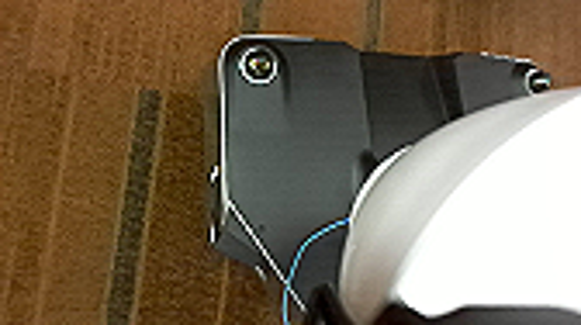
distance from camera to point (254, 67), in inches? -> 18.4in.
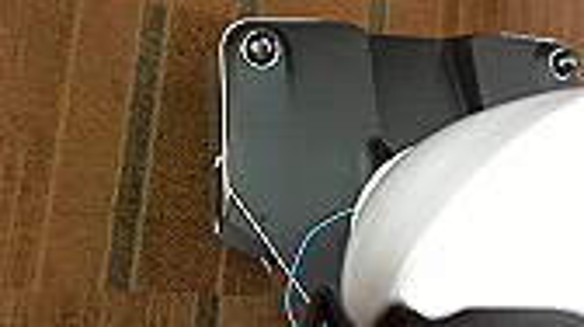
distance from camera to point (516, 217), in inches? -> 4.2in.
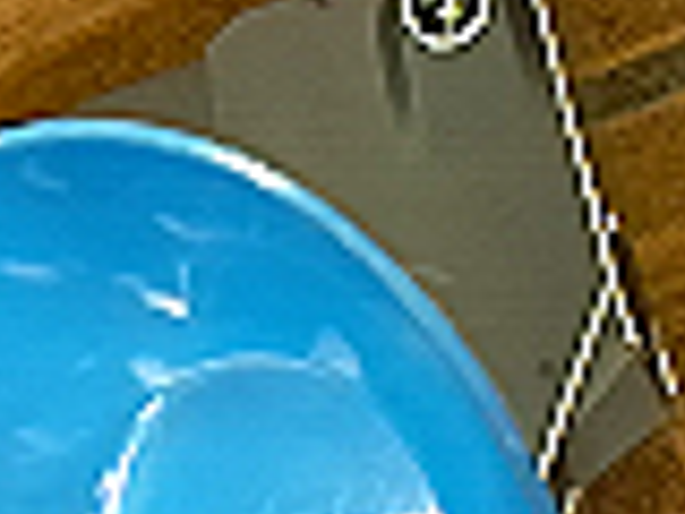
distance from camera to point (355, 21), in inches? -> 19.3in.
